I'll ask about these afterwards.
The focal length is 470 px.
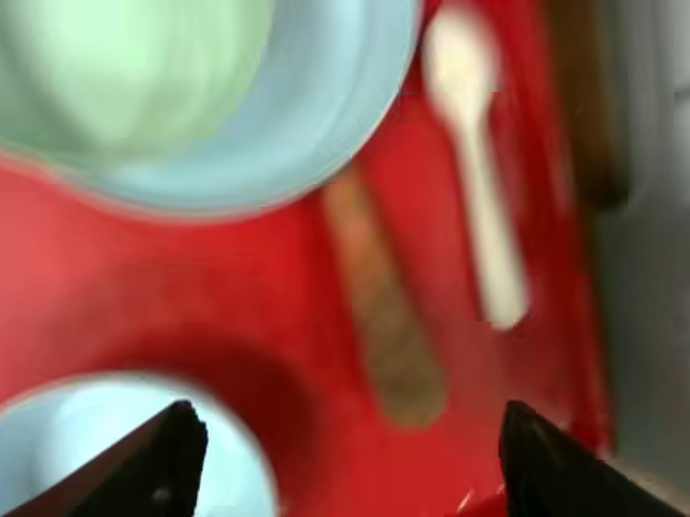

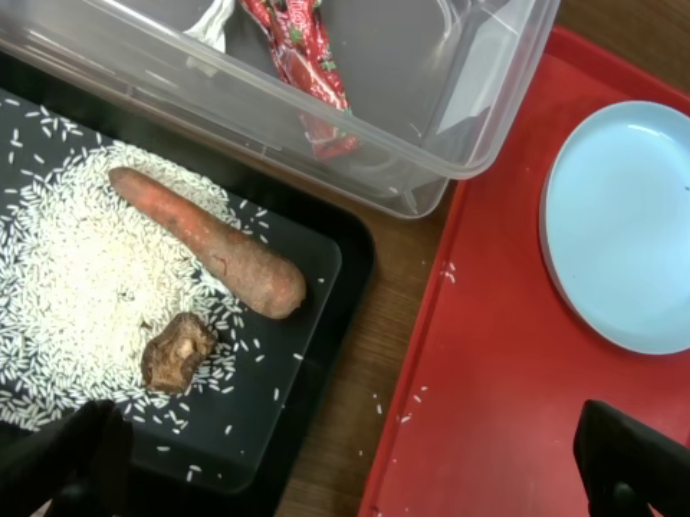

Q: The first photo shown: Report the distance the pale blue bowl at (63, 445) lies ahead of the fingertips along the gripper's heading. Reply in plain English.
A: For the fingertips to be even with the pale blue bowl at (63, 445), the arm must advance 7.3 cm.
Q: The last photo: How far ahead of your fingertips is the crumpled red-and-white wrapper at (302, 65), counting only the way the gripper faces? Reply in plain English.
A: The forward offset of the crumpled red-and-white wrapper at (302, 65) from the gripper's fingertips along the gripper's pointing direction is 24.1 cm.
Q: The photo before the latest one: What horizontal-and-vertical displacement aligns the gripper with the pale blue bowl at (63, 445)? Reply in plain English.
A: For the TCP to aim directly at the pale blue bowl at (63, 445), the required in-plane correction is 12.4 cm to the left and 8.8 cm down.
